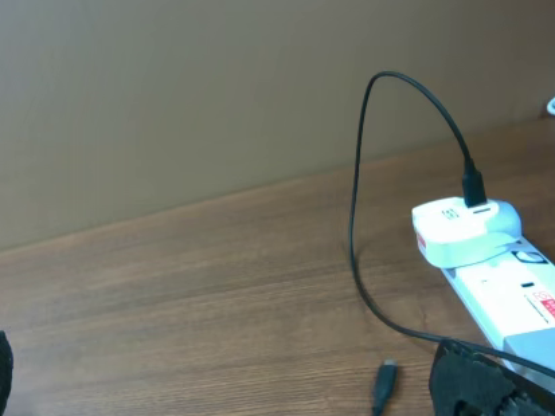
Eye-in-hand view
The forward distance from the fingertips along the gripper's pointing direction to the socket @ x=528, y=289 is 16.5 centimeters.
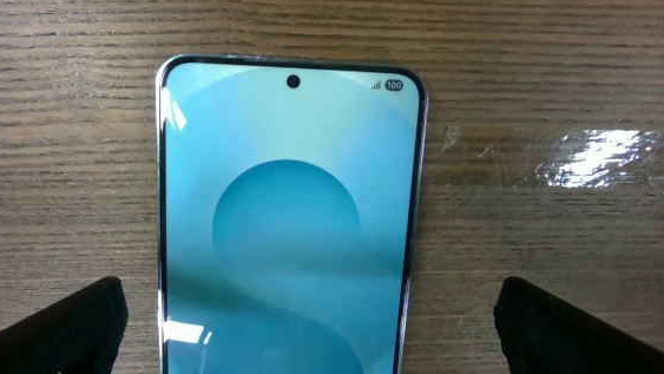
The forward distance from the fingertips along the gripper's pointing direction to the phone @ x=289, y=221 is 2.0 centimeters.
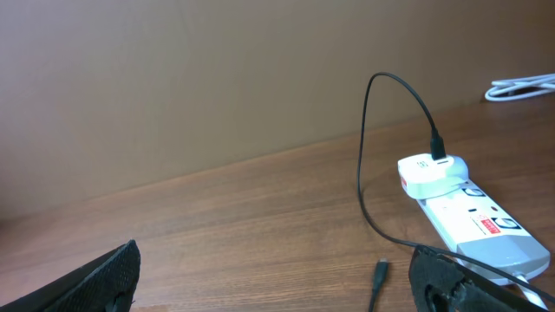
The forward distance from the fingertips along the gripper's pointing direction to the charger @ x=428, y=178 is 20.5 centimeters.
